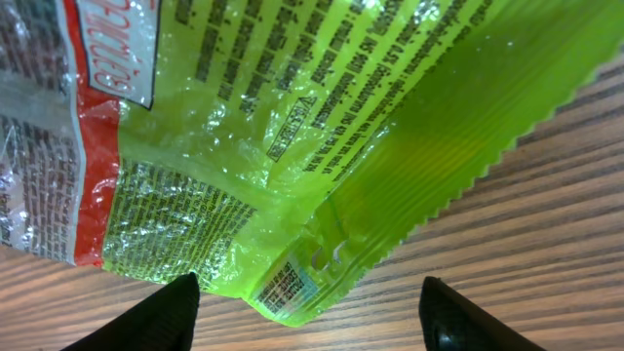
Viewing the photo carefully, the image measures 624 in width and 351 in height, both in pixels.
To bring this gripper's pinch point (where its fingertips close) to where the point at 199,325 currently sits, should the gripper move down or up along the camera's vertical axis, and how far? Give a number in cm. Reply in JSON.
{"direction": "down", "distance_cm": 4.4}

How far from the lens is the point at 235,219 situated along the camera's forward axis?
9.6 centimetres

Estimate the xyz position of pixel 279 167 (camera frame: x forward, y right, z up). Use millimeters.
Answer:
(82, -8, 2)

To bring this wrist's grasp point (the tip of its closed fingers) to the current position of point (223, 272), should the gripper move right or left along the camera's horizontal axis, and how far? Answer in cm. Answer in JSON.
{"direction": "left", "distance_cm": 3.1}

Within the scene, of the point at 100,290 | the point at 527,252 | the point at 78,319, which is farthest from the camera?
the point at 78,319

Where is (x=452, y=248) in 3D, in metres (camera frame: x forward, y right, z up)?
(0.109, 0.050, -0.025)

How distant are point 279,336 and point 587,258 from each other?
0.439 feet

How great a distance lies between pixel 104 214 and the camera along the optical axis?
8.9 cm

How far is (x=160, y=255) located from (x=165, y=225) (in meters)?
0.016

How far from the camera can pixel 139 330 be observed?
0.209 feet

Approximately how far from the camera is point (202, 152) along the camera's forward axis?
0.262ft

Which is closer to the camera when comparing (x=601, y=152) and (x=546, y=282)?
(x=601, y=152)

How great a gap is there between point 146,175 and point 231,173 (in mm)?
22

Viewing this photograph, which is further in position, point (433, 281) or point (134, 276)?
point (134, 276)

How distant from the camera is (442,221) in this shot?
0.103 meters

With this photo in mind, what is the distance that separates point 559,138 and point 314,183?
0.065 metres

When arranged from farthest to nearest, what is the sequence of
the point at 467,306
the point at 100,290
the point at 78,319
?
1. the point at 78,319
2. the point at 100,290
3. the point at 467,306

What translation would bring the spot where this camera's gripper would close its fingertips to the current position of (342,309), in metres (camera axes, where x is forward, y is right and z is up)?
(0.045, 0.015, -0.025)

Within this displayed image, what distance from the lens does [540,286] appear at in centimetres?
11.5

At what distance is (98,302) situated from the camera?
164 mm

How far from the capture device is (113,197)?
8.6cm

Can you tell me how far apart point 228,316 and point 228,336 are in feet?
0.071

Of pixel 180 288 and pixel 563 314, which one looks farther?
pixel 563 314

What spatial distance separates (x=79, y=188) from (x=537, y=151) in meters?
0.123

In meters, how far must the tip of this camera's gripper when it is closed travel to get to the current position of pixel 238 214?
0.031

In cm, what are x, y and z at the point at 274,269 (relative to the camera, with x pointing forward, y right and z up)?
(11.4, -1.2, -3.4)

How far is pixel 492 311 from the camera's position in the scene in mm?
127
